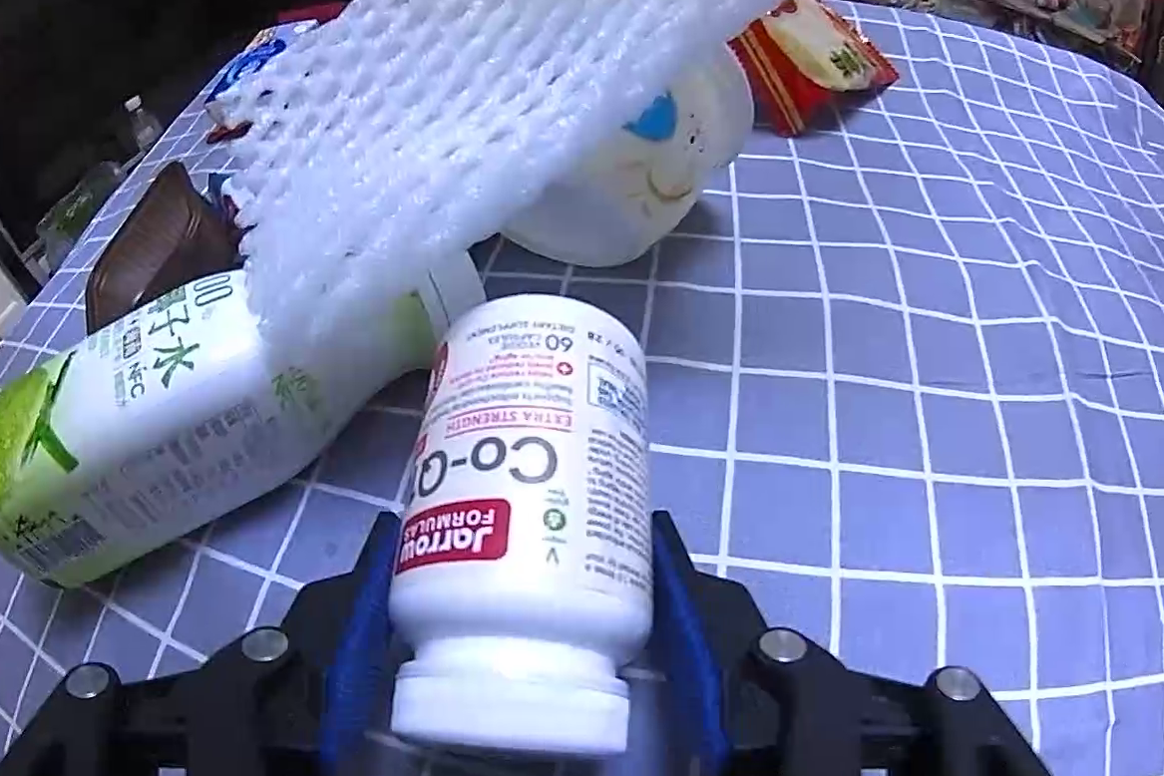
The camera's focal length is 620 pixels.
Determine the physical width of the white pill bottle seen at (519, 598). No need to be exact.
about 4cm
